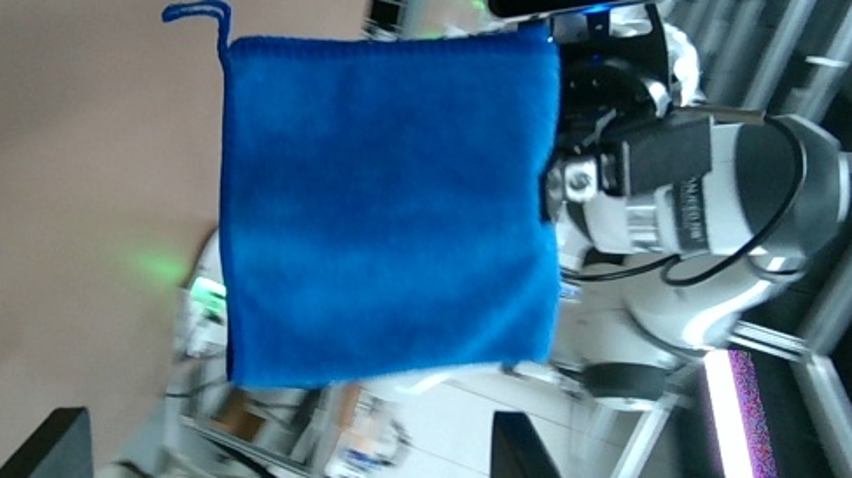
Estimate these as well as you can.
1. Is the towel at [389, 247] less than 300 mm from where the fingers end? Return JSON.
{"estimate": true}
